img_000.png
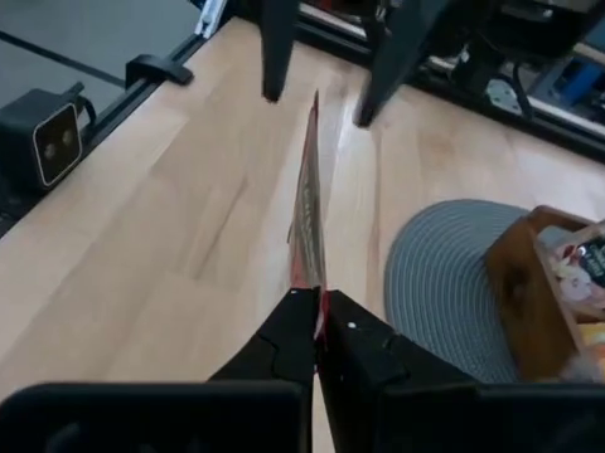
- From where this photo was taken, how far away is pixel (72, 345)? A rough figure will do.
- 8 in
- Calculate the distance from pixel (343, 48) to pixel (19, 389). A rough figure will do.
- 22 in
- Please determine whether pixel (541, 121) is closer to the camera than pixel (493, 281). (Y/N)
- N
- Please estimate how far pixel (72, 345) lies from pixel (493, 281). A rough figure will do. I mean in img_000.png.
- 12 in
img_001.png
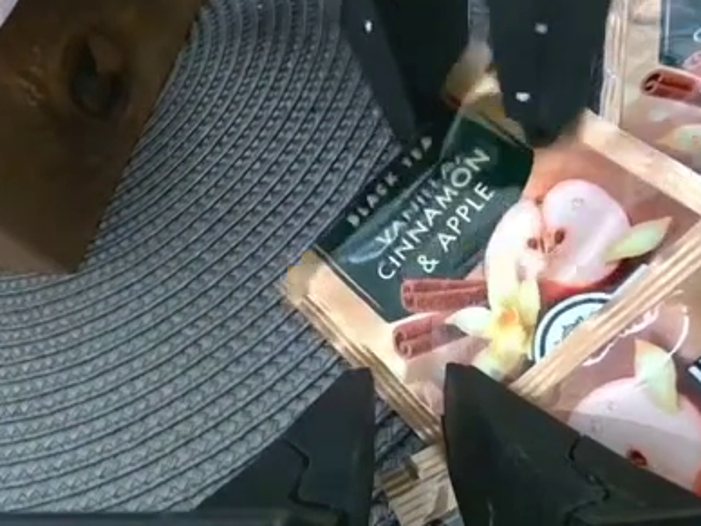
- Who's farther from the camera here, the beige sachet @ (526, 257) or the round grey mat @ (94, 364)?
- the round grey mat
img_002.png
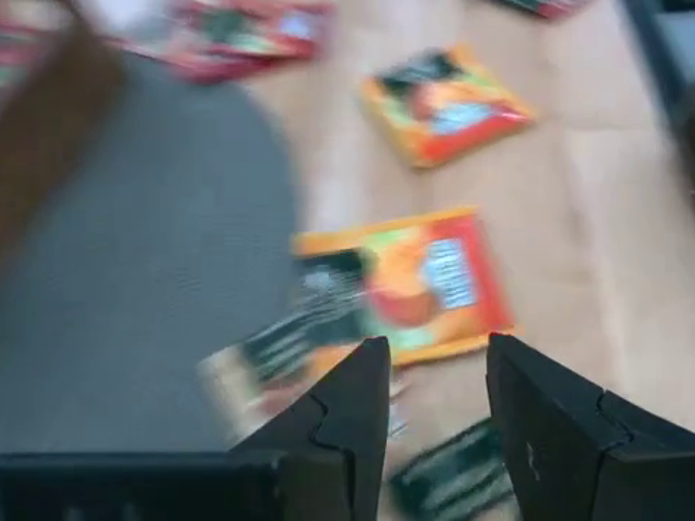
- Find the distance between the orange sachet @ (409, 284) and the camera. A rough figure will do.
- 7 in
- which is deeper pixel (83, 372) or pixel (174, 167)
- pixel (174, 167)
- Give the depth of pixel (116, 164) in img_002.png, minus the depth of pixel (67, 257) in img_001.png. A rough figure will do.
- 5 in
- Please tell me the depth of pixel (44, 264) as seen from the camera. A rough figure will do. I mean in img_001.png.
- 5 in
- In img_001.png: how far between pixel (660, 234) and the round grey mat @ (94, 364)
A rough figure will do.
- 4 in
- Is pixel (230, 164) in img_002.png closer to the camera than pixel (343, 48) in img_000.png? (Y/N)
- Y
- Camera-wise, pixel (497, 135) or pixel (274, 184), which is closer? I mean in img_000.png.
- pixel (274, 184)
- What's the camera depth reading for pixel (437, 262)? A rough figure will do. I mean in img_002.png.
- 7 in
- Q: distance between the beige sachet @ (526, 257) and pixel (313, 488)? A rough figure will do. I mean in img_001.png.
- 2 in
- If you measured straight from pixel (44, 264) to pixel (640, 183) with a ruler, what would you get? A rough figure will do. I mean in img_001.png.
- 5 in
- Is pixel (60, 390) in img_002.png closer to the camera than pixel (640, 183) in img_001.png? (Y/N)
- N
